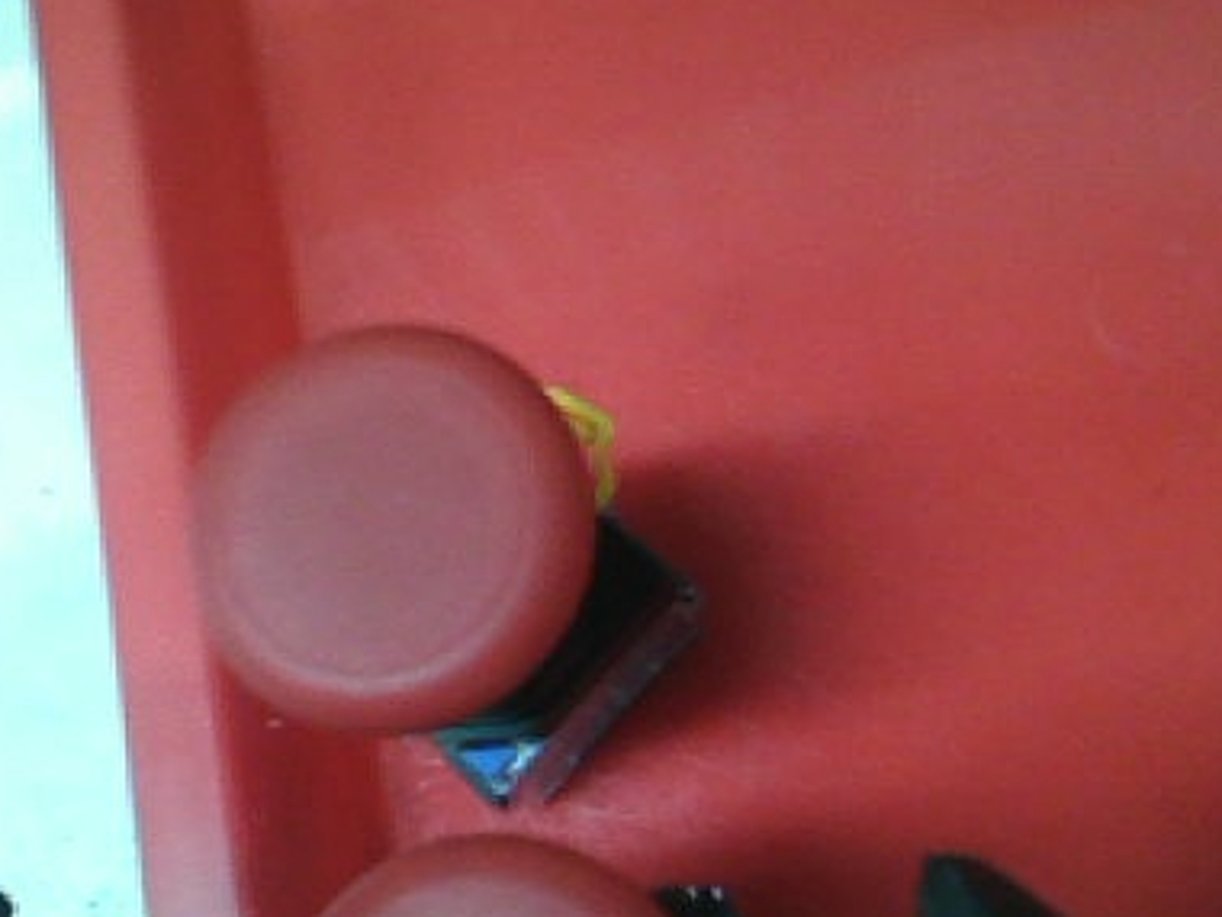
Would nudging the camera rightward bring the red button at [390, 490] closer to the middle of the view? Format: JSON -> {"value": "no"}
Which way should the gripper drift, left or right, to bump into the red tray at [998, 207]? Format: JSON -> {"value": "right"}
